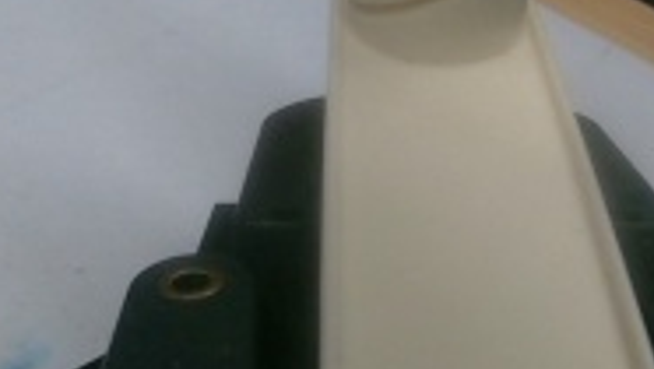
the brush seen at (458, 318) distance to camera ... 7.3 cm
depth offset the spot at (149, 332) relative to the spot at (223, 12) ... -22.4 cm
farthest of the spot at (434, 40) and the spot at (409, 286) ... the spot at (434, 40)
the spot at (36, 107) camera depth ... 23.4 cm
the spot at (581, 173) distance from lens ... 8.4 cm
